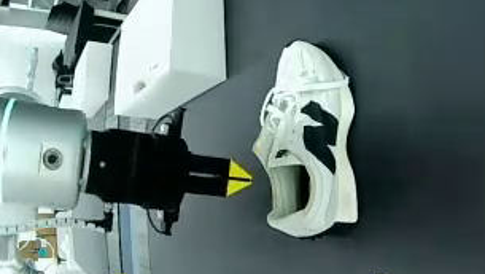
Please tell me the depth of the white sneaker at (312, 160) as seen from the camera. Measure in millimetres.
417 mm
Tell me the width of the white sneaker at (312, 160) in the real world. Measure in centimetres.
12.9 cm
